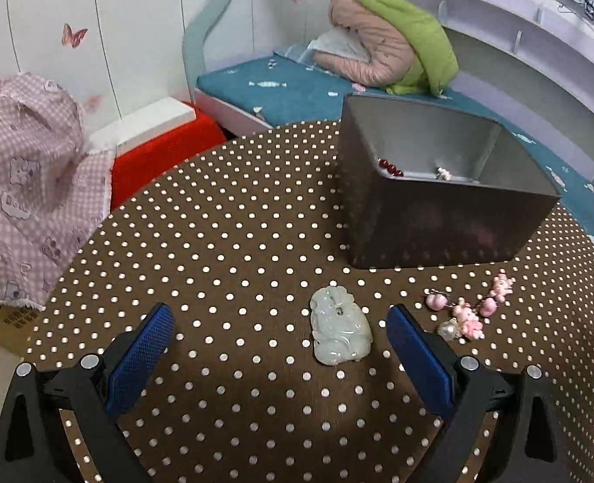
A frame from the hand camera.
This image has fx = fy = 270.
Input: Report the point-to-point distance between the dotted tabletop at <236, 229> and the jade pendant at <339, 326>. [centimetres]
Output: Roughly 9.1 cm in a straight line.
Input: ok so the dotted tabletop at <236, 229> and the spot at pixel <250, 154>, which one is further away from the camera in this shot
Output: The spot at pixel <250, 154> is more distant.
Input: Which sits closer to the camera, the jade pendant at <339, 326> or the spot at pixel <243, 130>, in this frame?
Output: That's the jade pendant at <339, 326>.
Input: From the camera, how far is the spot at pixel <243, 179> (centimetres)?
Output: The depth is 20.2 cm.
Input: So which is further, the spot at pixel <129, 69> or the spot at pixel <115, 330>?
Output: It's the spot at pixel <129, 69>.
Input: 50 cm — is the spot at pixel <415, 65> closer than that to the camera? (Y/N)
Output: N
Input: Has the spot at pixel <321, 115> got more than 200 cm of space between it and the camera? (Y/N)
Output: N
